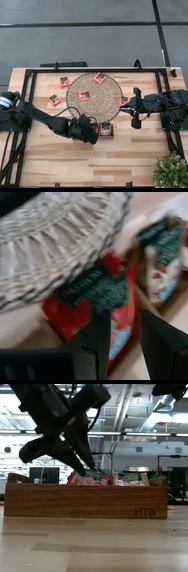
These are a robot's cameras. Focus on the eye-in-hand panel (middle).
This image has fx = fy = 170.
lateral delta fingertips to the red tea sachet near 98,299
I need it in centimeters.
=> 1.8 centimeters left
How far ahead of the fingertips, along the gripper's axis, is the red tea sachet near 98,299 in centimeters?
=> approx. 1.2 centimeters
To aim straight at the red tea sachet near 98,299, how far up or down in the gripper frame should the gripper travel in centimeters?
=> 0.7 centimeters up
